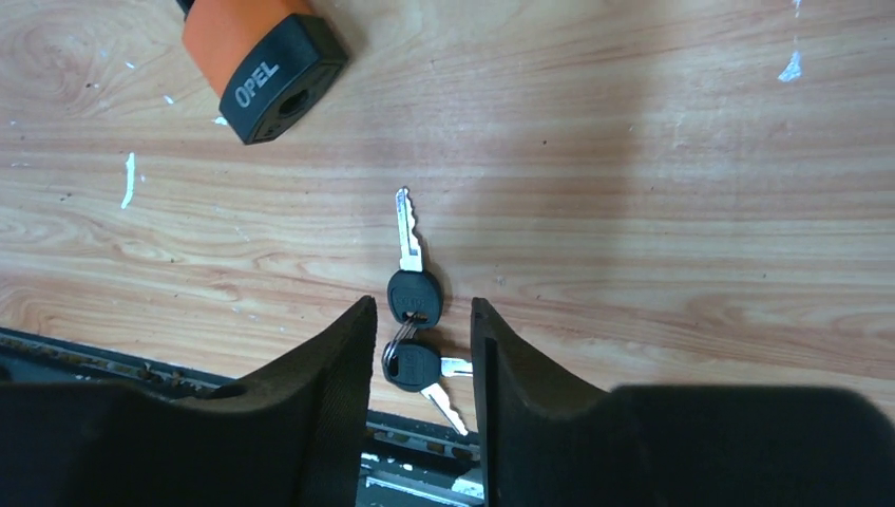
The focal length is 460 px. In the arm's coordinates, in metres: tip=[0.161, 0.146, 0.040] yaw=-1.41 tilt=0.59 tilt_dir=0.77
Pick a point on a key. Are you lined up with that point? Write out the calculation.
Key: at (415, 287)
Spot straight below the gripper: (453, 276)
Offset right in the image: about -0.013 m
Offset up in the image: about -0.005 m
Image right, in the arm's axes = (cos(yaw), sin(yaw)) = (cos(-1.41), sin(-1.41)) = (0.160, -0.987)
Image up, in the arm's axes = (-sin(yaw), cos(yaw)) = (0.987, 0.160)
Move = offset right * image right + offset up * image up = -0.013 * (0.160, -0.987) + (-0.005) * (0.987, 0.160) = (-0.007, 0.012) m
Target = tip + move = (0.161, 0.146) + (-0.007, 0.012) = (0.154, 0.158) m
Distance to move = sqrt((-0.007)^2 + 0.012^2) = 0.014 m
Lined up (within 0.02 m)? 0.014 < 0.02, so yes
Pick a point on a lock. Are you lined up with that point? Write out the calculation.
Lock: at (268, 55)
Spot straight below the gripper: (453, 276)
Offset right in the image: about -0.049 m
Offset up in the image: about 0.077 m
Image right, in the arm's axes = (cos(yaw), sin(yaw)) = (cos(-1.41), sin(-1.41)) = (0.160, -0.987)
Image up, in the arm's axes = (-sin(yaw), cos(yaw)) = (0.987, 0.160)
Move = offset right * image right + offset up * image up = -0.049 * (0.160, -0.987) + 0.077 * (0.987, 0.160) = (0.068, 0.061) m
Target = tip + move = (0.161, 0.146) + (0.068, 0.061) = (0.229, 0.207) m
Distance to move = sqrt(0.068^2 + 0.061^2) = 0.091 m
Lined up (within 0.02 m)? 0.091 >= 0.02, so no
